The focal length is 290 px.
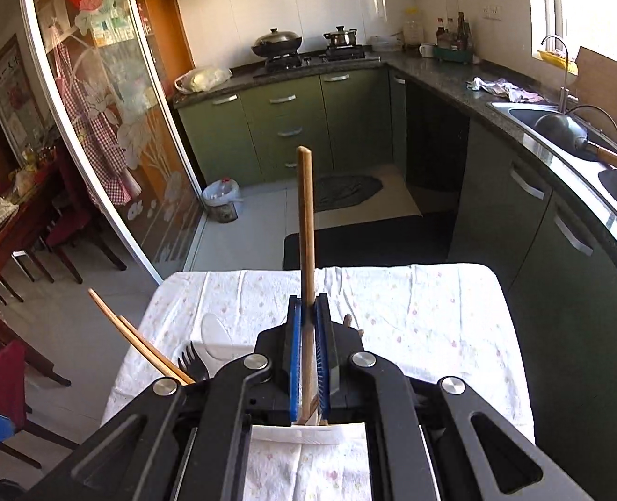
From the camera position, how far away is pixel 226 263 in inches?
61.47

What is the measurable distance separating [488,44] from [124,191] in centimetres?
199.4

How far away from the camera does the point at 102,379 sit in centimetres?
110.9

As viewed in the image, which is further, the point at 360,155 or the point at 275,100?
the point at 360,155

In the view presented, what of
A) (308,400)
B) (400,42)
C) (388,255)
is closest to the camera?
(308,400)

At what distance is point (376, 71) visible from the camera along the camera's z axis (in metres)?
1.39

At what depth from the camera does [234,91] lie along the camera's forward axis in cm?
144.5

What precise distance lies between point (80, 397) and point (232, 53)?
8.006 feet

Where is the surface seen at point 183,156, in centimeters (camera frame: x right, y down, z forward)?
(-78.0, -58.2, 161.2)

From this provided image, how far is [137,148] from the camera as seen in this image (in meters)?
1.14

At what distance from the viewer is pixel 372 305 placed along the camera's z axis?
0.40 meters

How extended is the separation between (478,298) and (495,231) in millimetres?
498

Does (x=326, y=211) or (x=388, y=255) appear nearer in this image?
(x=388, y=255)

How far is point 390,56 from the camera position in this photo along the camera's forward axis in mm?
1436

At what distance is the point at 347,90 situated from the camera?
4.863 ft

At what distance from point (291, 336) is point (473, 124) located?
3.008 feet

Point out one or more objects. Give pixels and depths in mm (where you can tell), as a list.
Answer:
- glass sliding door (119, 114)
- wooden chopstick (306, 226): 132 mm

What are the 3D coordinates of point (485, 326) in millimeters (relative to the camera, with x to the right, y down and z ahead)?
(247, 110, 338)
